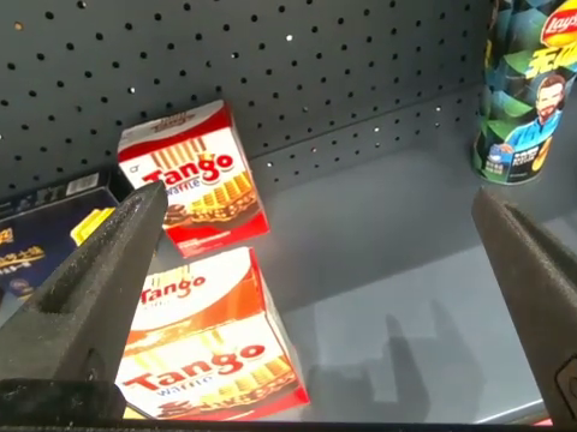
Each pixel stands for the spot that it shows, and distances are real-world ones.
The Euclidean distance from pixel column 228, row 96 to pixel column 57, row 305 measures 32.5 centimetres.
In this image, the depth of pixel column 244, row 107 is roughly 38.7 centimetres.
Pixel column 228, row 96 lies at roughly 37.6 centimetres from the camera.
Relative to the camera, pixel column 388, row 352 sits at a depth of 30.8 centimetres.
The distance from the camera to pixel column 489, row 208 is 11.2 centimetres.
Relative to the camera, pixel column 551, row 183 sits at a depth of 39.5 centimetres.
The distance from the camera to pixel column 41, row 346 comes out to 6.8 centimetres.
